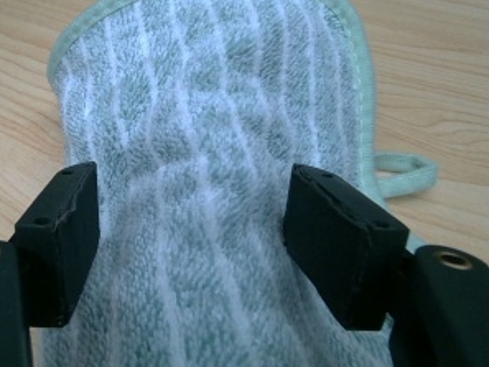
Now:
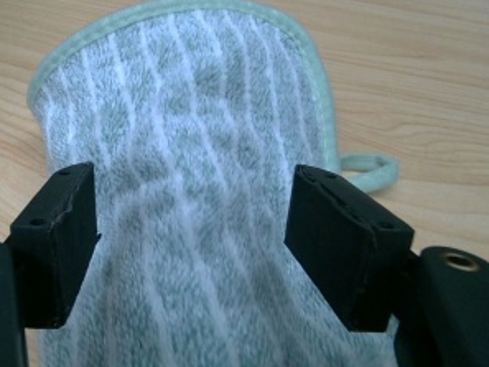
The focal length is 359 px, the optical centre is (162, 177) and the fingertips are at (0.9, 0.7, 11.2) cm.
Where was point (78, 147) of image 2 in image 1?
[94, 123]
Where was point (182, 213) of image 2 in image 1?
[205, 200]
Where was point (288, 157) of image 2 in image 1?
[321, 149]
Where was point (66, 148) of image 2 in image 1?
[82, 124]
